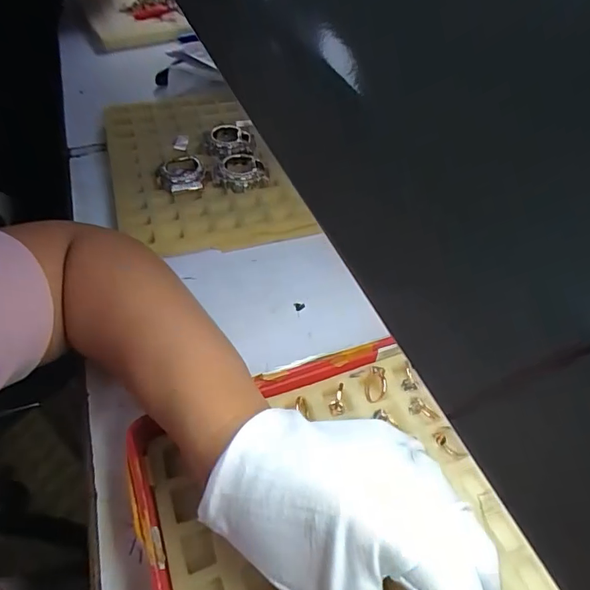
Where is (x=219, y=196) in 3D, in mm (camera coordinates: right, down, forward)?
(-71, -93, 431)

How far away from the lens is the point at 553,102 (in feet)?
1.006

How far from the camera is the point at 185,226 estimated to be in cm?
40.6

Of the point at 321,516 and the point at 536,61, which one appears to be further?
the point at 536,61

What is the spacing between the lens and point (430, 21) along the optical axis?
25.4cm

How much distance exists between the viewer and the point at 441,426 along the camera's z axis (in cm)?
27.9

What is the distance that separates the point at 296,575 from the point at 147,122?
48.4 centimetres

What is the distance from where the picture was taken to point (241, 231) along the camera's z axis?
0.404 metres

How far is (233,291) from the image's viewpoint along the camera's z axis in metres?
0.377

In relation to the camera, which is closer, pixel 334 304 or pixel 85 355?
pixel 85 355

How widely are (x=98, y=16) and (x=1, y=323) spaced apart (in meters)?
0.684

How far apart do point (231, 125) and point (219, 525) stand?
1.366ft

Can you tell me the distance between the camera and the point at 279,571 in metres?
0.175

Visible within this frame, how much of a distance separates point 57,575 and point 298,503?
501 millimetres

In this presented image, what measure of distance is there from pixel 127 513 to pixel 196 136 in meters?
0.376

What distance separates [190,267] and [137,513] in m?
0.205

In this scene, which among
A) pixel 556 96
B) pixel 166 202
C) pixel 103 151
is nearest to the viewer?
pixel 556 96

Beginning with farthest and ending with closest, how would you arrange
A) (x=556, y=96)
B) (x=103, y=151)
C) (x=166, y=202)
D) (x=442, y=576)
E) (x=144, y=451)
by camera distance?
(x=103, y=151), (x=166, y=202), (x=556, y=96), (x=144, y=451), (x=442, y=576)

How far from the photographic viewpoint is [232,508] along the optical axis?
0.183m

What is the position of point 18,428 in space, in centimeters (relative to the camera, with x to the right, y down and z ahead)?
(-45.6, 22.0, 75.8)

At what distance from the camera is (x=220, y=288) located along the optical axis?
37.6cm

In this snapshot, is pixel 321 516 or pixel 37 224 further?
pixel 37 224

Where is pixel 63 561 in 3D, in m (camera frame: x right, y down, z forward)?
(-0.263, 0.304, 0.524)
